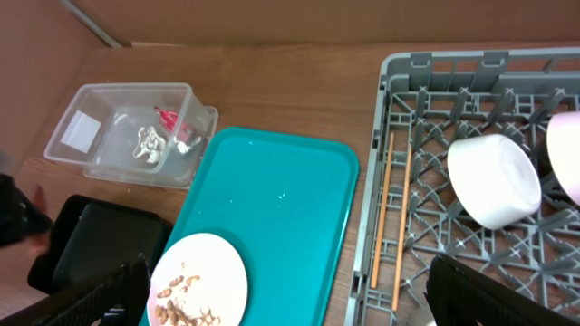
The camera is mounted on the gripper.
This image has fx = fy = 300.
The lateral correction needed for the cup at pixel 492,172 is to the right.
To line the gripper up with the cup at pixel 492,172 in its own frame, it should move 22.8 cm right and 7.5 cm down.
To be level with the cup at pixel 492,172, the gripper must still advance 22.2 cm.
